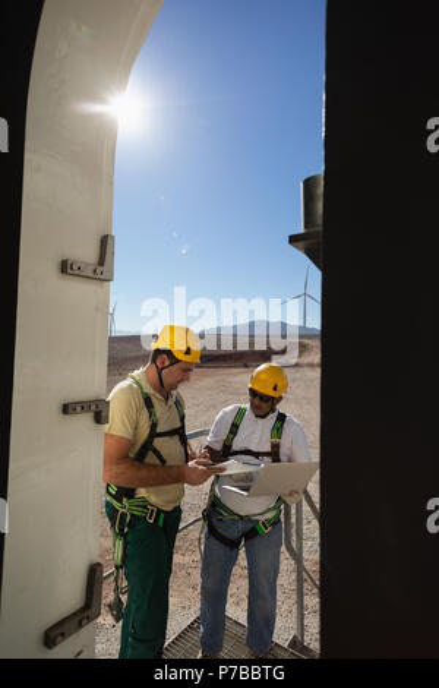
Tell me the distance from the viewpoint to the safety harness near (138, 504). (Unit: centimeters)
228.1 cm

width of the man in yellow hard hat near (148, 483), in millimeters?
590 mm

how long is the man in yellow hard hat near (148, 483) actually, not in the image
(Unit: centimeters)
170.7 cm

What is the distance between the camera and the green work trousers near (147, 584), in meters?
2.206 m

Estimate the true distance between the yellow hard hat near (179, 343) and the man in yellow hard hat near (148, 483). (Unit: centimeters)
75.8 cm

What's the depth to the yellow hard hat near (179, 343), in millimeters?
2463 mm

